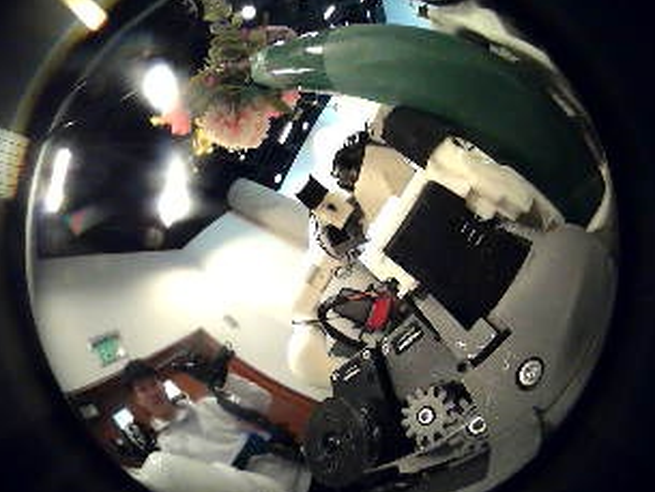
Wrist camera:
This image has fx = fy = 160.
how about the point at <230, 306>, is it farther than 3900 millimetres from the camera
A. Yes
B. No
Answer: B
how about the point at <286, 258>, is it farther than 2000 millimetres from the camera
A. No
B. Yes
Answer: B
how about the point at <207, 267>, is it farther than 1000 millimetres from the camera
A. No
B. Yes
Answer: B
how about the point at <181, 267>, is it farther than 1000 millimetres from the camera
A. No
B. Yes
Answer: B
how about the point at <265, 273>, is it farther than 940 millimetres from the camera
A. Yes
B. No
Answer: A
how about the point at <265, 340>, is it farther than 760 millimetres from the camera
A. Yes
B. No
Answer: A
